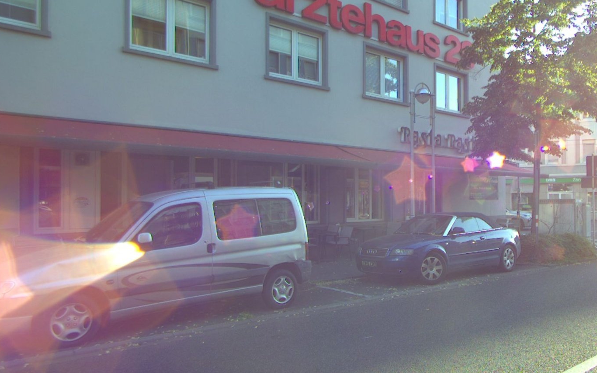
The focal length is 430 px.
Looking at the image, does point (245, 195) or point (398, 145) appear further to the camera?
point (398, 145)

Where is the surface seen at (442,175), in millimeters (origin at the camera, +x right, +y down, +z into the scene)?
(5310, -377, 15351)

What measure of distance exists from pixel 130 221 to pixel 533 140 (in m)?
10.2

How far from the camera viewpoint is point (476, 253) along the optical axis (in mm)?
8845

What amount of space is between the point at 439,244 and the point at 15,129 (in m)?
7.48

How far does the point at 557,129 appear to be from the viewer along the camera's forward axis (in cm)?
1298

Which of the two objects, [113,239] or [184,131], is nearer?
[113,239]

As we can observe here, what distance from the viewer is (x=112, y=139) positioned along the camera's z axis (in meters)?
7.74

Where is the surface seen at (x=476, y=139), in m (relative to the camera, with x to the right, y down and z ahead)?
(5.68, -1.46, 13.21)

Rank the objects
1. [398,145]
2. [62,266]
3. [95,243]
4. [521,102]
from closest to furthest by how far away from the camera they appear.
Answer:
[62,266] → [95,243] → [521,102] → [398,145]

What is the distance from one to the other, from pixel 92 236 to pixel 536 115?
12140 millimetres

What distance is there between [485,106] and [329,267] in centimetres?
718

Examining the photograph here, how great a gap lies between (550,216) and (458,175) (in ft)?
11.8

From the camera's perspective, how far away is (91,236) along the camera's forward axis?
5984mm

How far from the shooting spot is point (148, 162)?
390 inches

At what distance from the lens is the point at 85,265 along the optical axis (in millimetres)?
4986

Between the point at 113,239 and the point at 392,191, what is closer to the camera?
the point at 113,239

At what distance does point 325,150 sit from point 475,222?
4.06 m

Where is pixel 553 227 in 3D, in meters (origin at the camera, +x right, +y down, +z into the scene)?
(8.40, 1.29, 13.32)

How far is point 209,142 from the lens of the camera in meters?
9.20

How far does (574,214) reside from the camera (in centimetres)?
1293

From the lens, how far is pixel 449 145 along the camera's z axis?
15.5 metres

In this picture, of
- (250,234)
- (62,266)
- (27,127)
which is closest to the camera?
(62,266)
